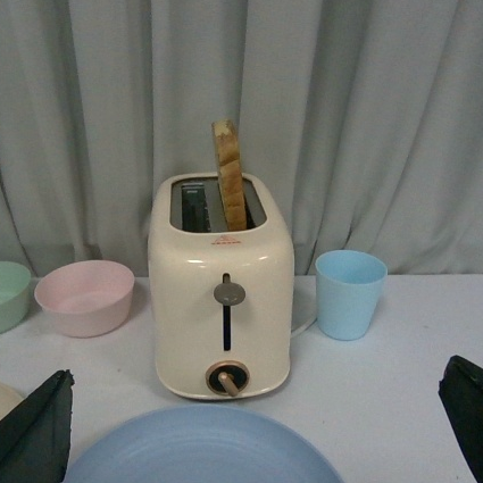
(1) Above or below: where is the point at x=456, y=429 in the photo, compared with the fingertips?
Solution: below
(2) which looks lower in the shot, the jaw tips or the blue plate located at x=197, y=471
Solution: the blue plate located at x=197, y=471
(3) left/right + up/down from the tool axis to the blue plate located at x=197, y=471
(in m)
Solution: left 0.01; down 0.25
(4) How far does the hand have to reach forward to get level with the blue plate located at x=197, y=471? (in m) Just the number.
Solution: 0.16
